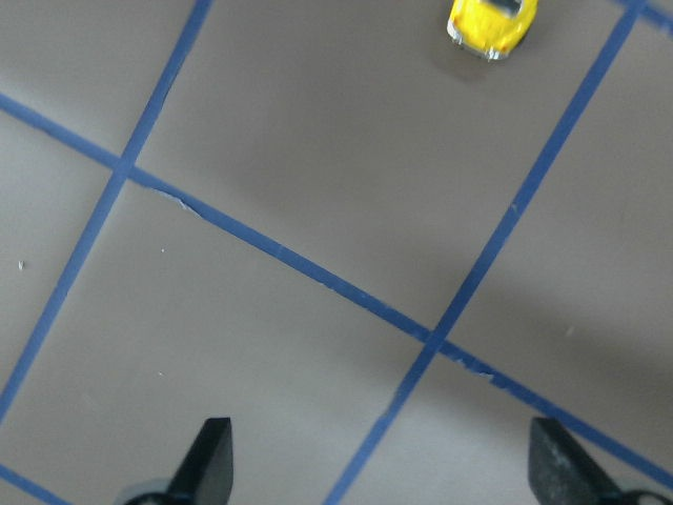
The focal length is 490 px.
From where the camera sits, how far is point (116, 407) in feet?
1.16

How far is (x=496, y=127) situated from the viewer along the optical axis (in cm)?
32.3

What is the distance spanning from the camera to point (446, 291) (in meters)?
0.34

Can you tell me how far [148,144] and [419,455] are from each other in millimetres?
289

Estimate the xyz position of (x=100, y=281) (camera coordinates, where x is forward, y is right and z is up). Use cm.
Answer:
(34.2, -17.0, -2.1)

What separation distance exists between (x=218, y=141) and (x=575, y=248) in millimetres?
253

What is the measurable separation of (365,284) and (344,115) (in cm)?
11.6

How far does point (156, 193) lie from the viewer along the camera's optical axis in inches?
13.17

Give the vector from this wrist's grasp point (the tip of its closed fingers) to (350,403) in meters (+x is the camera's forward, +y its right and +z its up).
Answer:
(0.187, -0.005, -0.050)

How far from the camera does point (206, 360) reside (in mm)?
346

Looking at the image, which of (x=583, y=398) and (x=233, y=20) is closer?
(x=233, y=20)

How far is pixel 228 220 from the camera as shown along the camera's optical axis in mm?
335

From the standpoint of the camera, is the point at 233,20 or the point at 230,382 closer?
the point at 233,20

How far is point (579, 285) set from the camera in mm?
333

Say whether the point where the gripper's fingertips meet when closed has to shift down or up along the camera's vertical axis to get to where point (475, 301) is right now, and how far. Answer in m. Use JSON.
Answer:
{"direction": "up", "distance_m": 0.024}

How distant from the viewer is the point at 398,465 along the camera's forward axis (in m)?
0.35

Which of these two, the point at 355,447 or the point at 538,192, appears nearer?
the point at 538,192

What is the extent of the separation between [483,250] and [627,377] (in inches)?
5.35

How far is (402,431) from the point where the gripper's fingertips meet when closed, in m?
0.20

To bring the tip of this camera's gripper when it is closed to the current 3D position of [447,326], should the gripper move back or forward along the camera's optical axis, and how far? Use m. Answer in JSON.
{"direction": "forward", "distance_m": 0.178}

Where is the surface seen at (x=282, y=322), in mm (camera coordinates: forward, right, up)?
(342, -41, -50)

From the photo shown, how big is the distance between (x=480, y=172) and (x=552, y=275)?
0.285 ft

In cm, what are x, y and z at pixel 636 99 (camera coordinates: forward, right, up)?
(31.9, 19.5, 10.0)

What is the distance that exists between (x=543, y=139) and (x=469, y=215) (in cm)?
6.9

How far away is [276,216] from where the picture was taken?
1.096 ft
